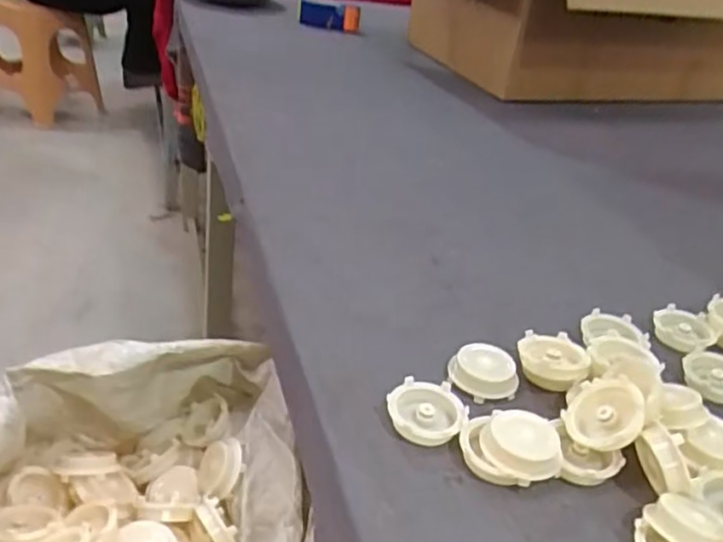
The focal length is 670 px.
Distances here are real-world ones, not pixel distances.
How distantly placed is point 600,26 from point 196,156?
1263 mm

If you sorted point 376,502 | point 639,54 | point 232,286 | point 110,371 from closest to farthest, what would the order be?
point 376,502, point 110,371, point 639,54, point 232,286

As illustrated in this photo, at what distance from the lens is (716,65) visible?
147.0cm

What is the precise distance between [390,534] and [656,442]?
0.662ft

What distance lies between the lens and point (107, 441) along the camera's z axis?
67.7 centimetres

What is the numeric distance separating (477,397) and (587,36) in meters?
0.919

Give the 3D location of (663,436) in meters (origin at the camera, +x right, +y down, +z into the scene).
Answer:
(0.213, 0.117, 0.469)

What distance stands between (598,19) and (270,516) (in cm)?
101.3

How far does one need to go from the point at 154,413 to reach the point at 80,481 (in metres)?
0.098

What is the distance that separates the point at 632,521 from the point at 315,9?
149.2 centimetres

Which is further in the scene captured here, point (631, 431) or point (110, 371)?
point (110, 371)

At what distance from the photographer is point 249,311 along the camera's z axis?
71.62 inches

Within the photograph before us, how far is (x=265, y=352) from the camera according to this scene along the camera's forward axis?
0.684 m

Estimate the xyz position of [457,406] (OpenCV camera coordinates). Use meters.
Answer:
(0.075, 0.106, 0.522)

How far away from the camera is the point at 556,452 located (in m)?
0.462

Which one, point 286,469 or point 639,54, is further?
point 639,54

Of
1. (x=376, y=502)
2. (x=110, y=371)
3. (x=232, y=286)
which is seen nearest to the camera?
(x=376, y=502)

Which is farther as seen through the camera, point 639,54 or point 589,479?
point 639,54

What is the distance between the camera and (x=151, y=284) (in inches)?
73.32

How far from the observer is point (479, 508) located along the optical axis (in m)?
0.446

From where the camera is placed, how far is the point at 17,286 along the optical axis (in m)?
1.765

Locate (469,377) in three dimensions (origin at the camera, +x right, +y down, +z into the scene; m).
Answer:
(0.088, 0.087, 0.544)

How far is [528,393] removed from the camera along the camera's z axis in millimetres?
569
